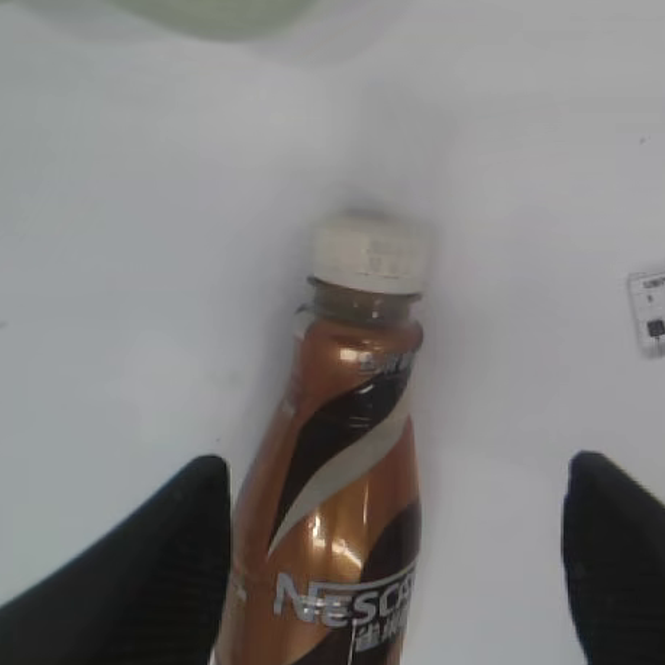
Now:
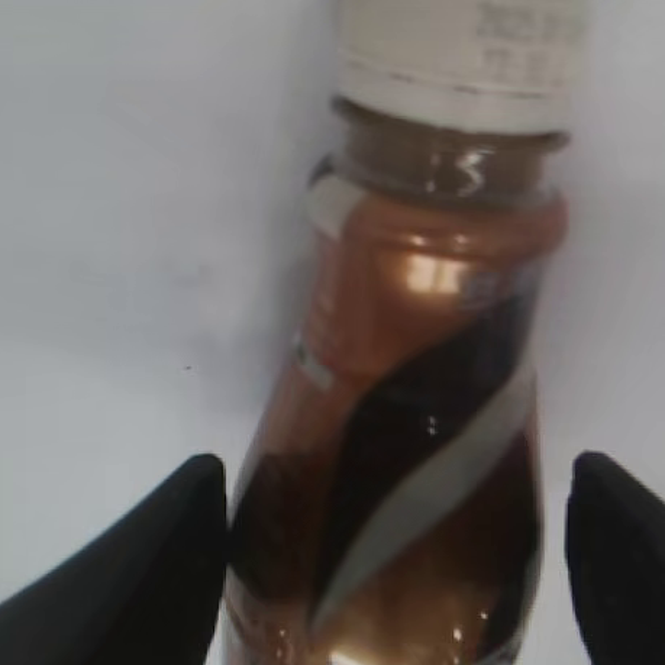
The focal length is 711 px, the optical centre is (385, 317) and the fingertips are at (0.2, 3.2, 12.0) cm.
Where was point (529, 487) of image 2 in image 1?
[407, 478]
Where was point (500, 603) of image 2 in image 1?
[390, 543]
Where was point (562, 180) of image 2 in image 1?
[420, 317]
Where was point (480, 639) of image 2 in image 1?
[379, 564]
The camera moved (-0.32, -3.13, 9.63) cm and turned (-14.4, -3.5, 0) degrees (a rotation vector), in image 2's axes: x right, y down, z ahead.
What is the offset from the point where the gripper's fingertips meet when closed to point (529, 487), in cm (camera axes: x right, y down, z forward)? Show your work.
In image 1: (407, 478)
Lens distortion: small
Without the rotation = (407, 478) rotated by (14.4, 3.5, 0) degrees = (450, 297)
Disparity in y = 297 - 487 = -190 px
Pixels from centre = 297 - 317 = -20 px
Depth = (focal length * move down - pixels from centre * move ahead) / disparity = (711 * (-3.13) - (-20) * 9.63) / (-190) = (-2225.43 - (-192.6)) / (-190) = -2032.83 / (-190) = 10.7 cm
Right of the camera = (x - centre x) * depth / focal length = (529 - 385) * 10.7 / 711 = 2.2 cm
Down from the camera = (y - centre y) * depth / focal length = (487 - 317) * 10.7 / 711 = 2.6 cm
Offset = (right, down, depth) - fingertips = (2.2, 2.6, 10.7) - (0.2, 3.2, 12.0) = (2.0, -0.6, -1.3) cm
Would the fingertips close on that exact spot? maybe
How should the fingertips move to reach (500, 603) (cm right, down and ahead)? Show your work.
In image 1: (390, 543)
Lens distortion: small
Without the rotation = (390, 543) rotated by (14.4, 3.5, 0) degrees = (433, 357)
Disparity in y = 357 - 603 = -246 px
Pixels from centre = 357 - 317 = 40 px
Depth = (focal length * move down - pixels from centre * move ahead) / disparity = (711 * (-3.13) - 40 * 9.63) / (-246) = (-2225.43 - 385.2) / (-246) = -2610.63 / (-246) = 10.6 cm
Right of the camera = (x - centre x) * depth / focal length = (500 - 385) * 10.6 / 711 = 1.7 cm
Down from the camera = (y - centre y) * depth / focal length = (603 - 317) * 10.6 / 711 = 4.3 cm
Offset = (right, down, depth) - fingertips = (1.7, 4.3, 10.6) - (0.2, 3.2, 12.0) = (1.5, 1.1, -1.4) cm
Would the fingertips close on that exact spot? yes
